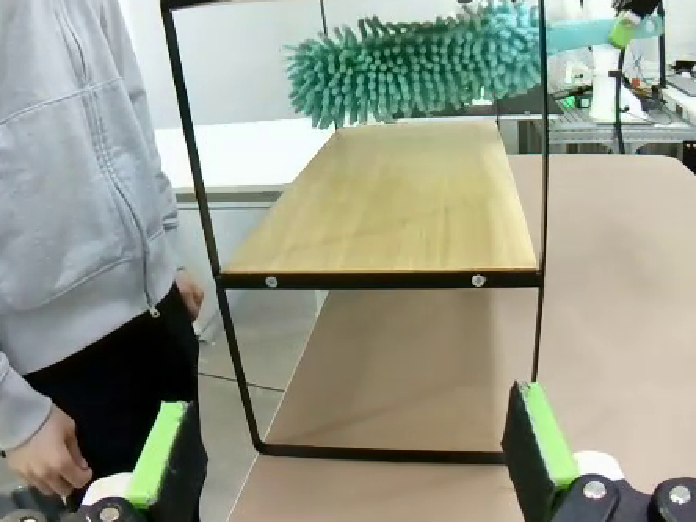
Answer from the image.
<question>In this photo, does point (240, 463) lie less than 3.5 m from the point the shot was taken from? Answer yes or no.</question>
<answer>Yes.</answer>
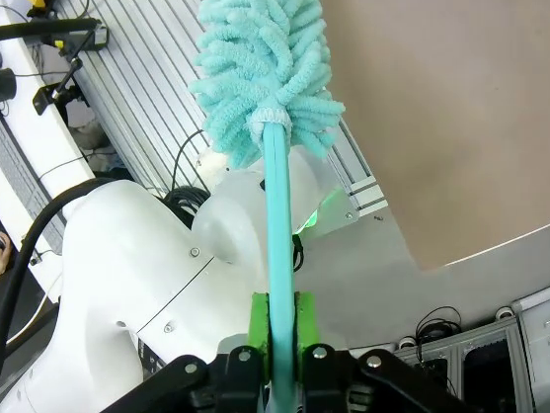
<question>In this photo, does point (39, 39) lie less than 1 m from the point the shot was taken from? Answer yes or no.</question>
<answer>Yes.</answer>
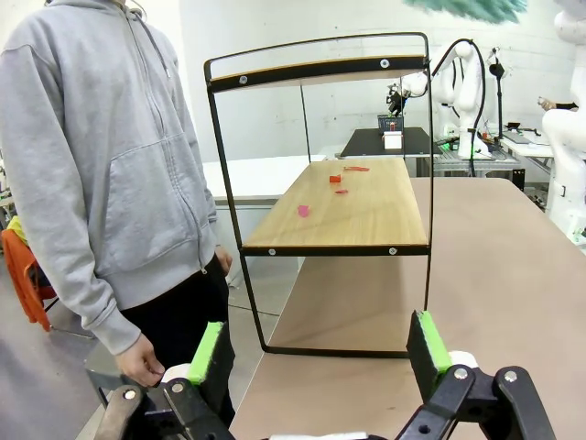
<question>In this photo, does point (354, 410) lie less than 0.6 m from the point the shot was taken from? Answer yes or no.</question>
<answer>Yes.</answer>
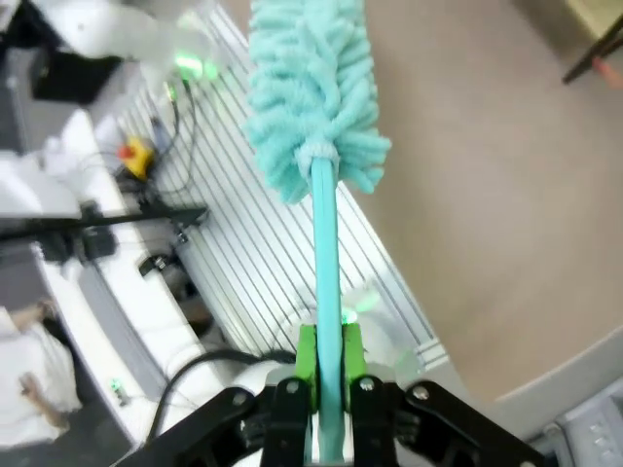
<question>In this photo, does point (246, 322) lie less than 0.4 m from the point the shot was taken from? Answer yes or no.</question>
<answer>No.</answer>
